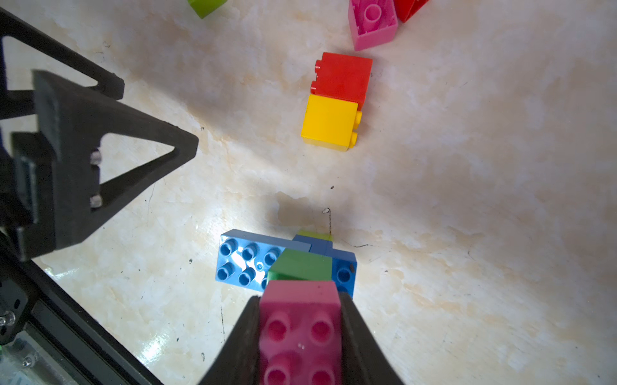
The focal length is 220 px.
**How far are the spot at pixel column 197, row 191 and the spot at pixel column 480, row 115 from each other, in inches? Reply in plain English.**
approx 10.4 inches

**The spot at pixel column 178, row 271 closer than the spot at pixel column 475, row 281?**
nope

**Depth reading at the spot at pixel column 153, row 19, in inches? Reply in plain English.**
The spot at pixel column 153, row 19 sits about 8.8 inches away.

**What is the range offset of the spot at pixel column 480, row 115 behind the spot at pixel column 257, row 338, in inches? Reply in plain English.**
Roughly 4.0 inches farther from the camera.

